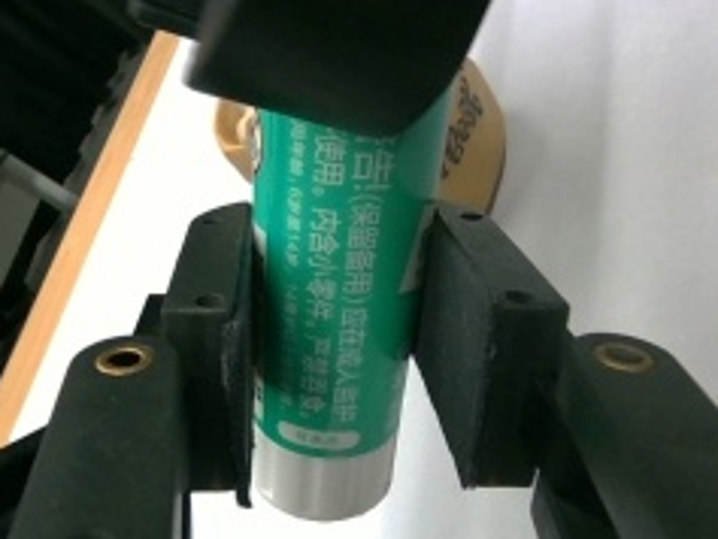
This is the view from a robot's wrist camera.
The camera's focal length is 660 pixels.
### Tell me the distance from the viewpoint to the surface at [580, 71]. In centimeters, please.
The surface at [580, 71] sits about 23.8 cm away.

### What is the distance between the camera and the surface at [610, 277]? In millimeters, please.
Maybe 193 mm.

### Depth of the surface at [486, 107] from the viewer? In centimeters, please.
Depth: 22.3 cm.

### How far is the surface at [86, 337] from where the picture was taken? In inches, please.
The depth is 14.0 in.

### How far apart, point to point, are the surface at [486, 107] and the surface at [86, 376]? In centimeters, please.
Approximately 18.2 cm.

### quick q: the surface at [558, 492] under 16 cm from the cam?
Yes.

